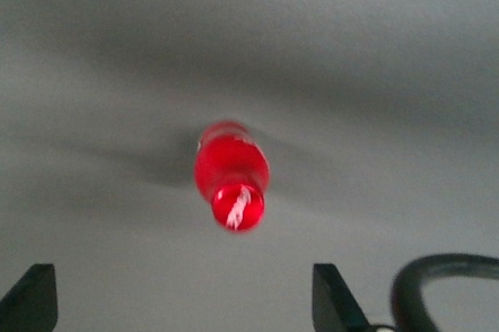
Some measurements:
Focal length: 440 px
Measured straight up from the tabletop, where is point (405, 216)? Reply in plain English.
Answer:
It's 0 mm up.
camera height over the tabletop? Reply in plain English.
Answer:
It's 393 mm up.
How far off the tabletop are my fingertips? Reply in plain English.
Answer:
The tips are 245 mm up.
